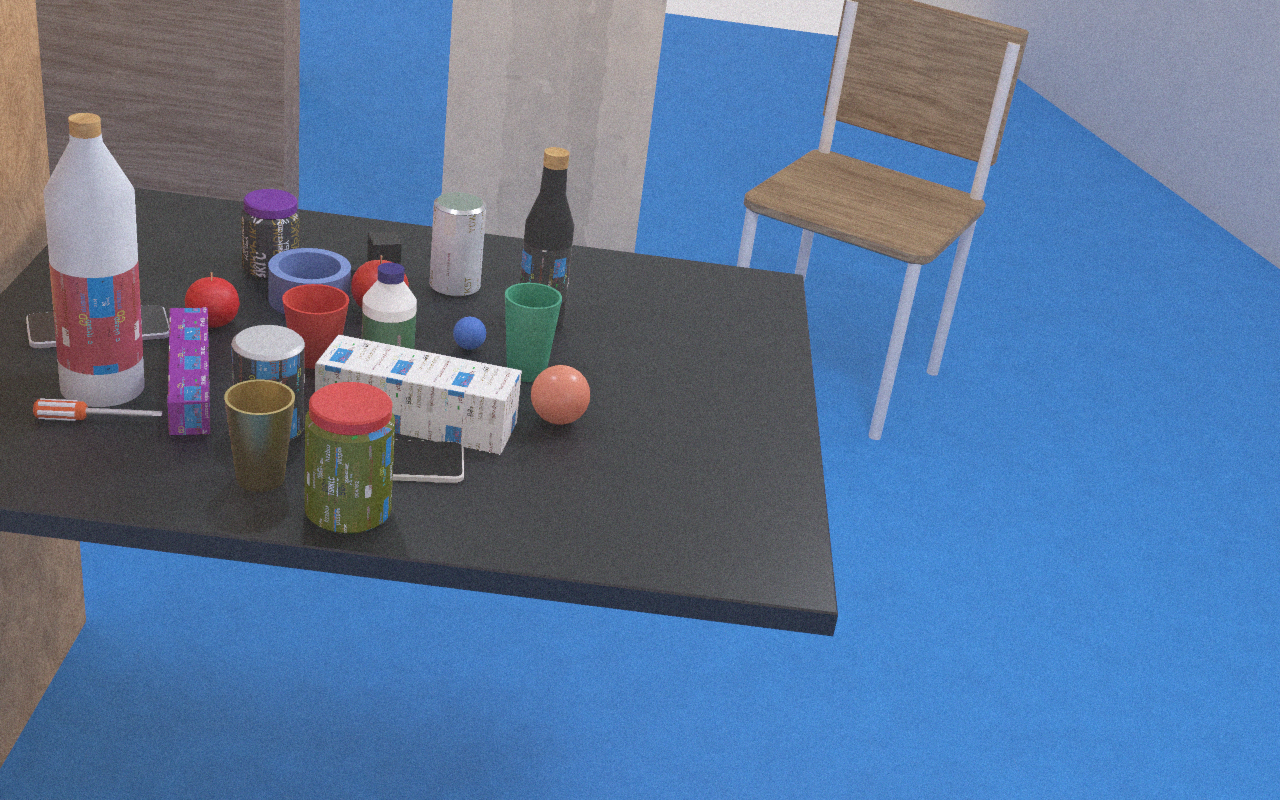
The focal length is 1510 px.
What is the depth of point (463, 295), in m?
1.950
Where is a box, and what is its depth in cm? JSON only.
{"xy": [188, 372], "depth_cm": 163.6}
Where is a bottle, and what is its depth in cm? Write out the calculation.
Position in the image: (94, 271)
Opposite edges: (82, 113), (106, 406)
Apparent size = √((106 − 82)² + (406 − 113)²) = 294 px
Real size ≈ 31.8 cm
Distance from the camera = focal length × real size ÷ apparent size = 1510 × 31.8 ÷ 294 = 163.3 cm
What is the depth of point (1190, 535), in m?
3.181
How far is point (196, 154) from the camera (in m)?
3.787
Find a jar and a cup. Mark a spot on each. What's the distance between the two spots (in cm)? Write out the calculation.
Jar: at (349, 457), depth ≈ 143.9 cm
Cup: at (259, 432), depth ≈ 148.9 cm
Offset in the image plane ≈ 10.1 cm
Depth offset = 148.9 − 143.9 = 5.0 cm
Distance = √(offset in the image plane² + depth offset²) = √(10.1² + 5.0²) = 11.3 cm
